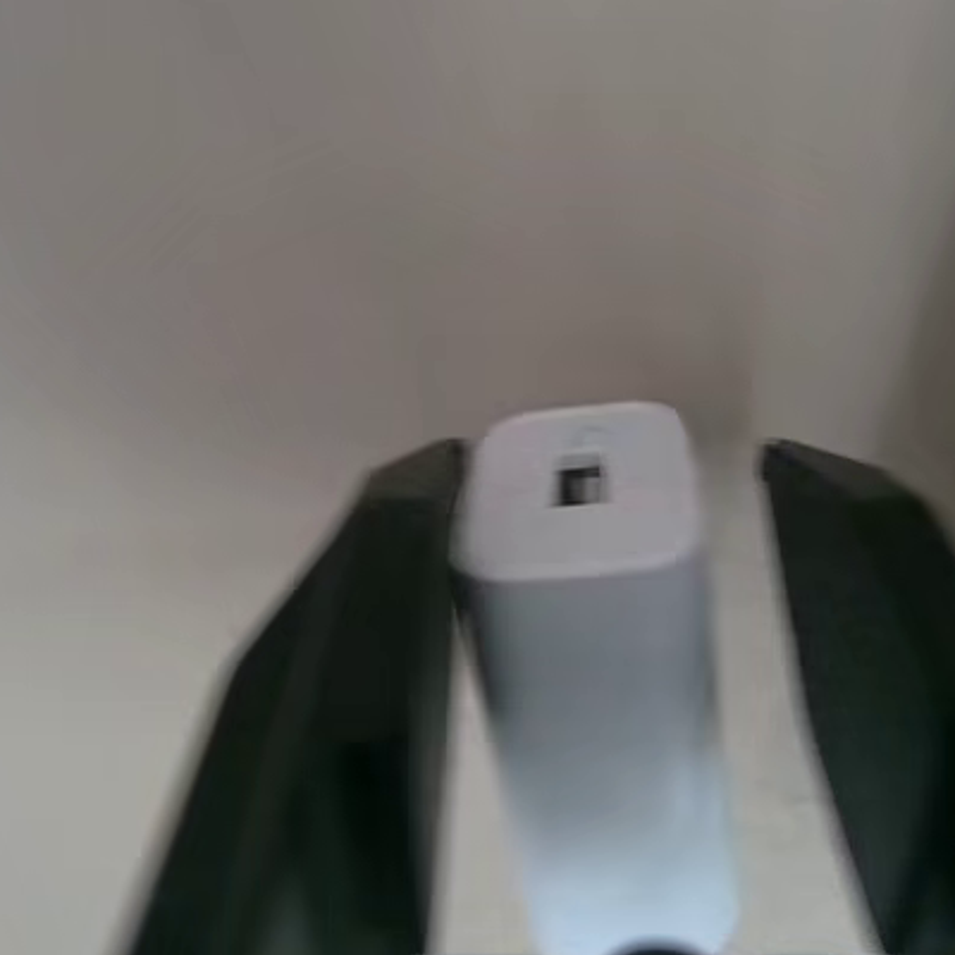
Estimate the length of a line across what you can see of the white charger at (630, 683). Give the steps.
Real size: about 2.2 cm
Edge pixels: (483, 697), (714, 676)
Size in pixels = sqrt((714 - 483)^2 + (697 - 676)^2) = 232 px
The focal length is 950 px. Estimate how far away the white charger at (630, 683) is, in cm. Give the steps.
Distance = focal length * real size / size in pixels = 950 * 2.2 / 232 = 9.0 cm
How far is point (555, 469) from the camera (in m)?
0.100
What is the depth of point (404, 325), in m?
0.107
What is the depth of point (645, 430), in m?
0.105
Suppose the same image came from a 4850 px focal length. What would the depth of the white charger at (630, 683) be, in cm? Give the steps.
Distance = focal length * real size / size in pixels = 4850 * 2.2 / 232 = 46.0 cm
